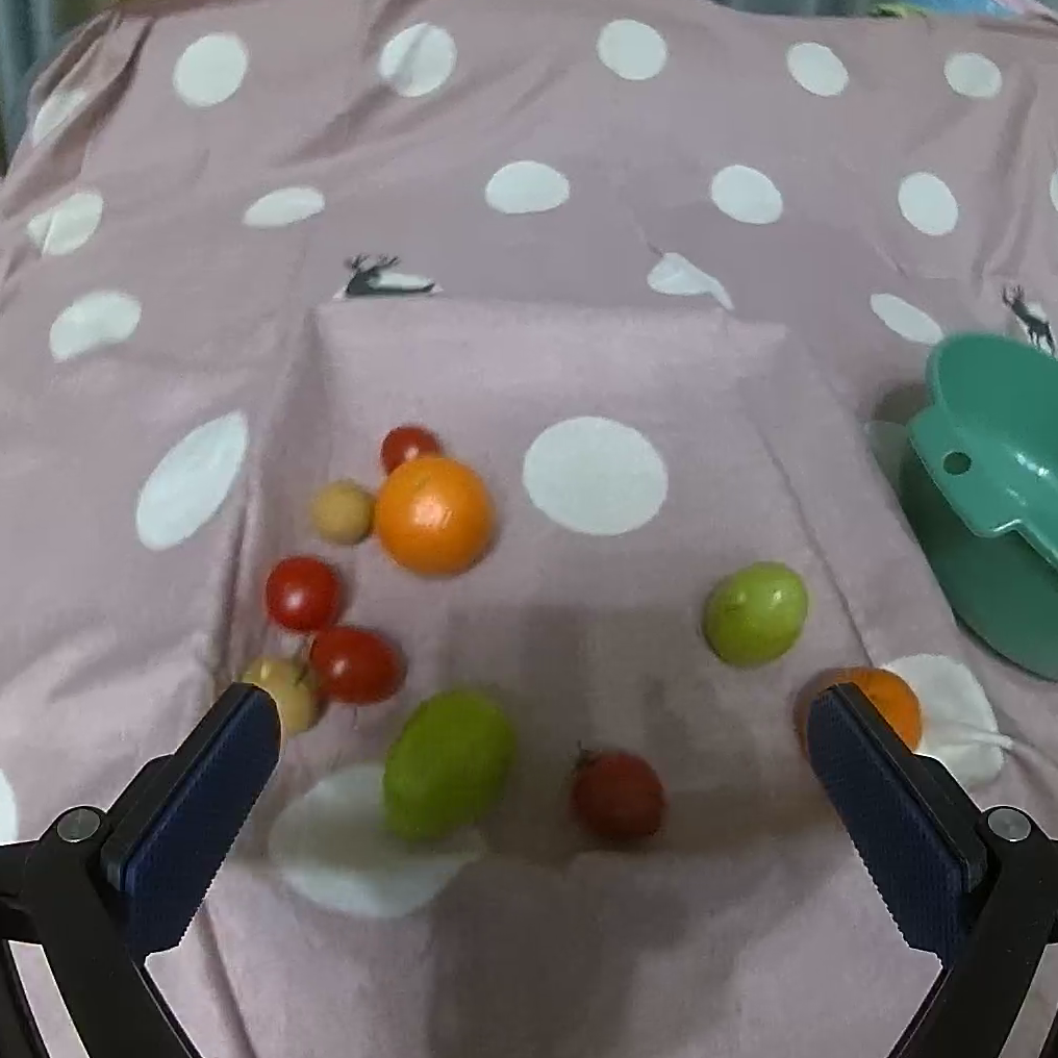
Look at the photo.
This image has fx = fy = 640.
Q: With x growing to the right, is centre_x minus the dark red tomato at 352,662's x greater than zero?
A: yes
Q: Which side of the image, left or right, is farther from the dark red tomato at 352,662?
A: right
